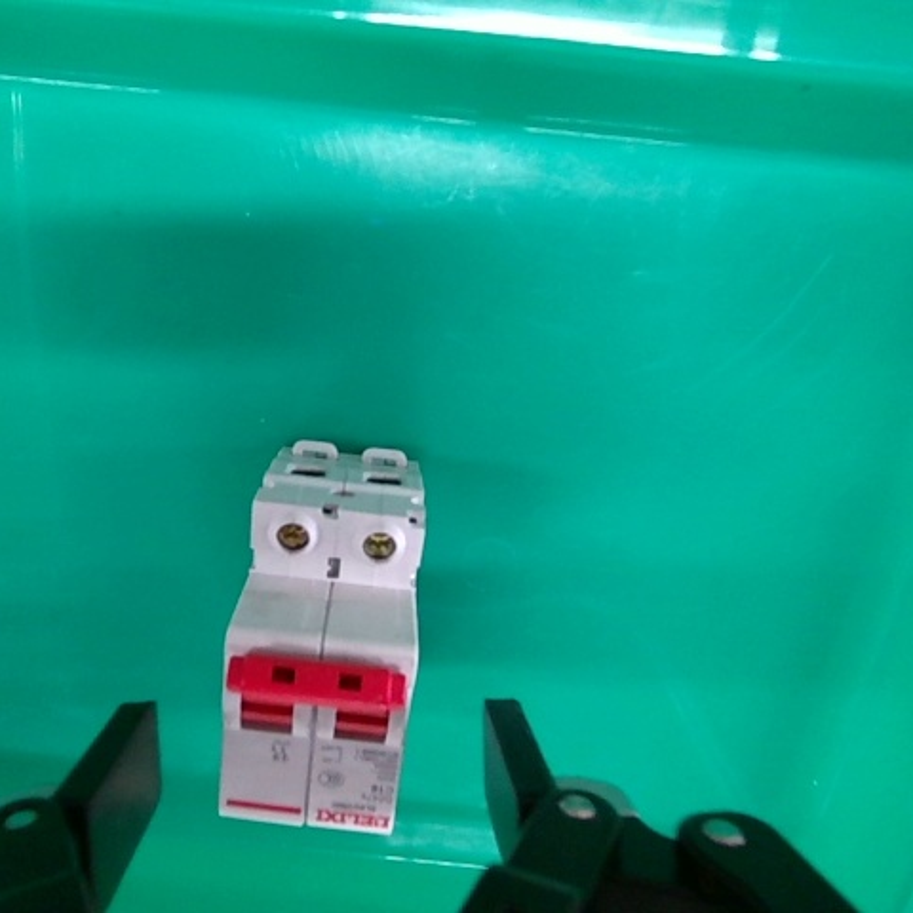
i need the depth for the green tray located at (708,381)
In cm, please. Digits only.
17.9
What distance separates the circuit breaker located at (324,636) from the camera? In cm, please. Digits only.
13.7
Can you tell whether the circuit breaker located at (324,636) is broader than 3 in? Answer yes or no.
No.
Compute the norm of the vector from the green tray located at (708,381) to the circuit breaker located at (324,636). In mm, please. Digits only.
113
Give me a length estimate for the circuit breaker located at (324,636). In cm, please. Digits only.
8.3
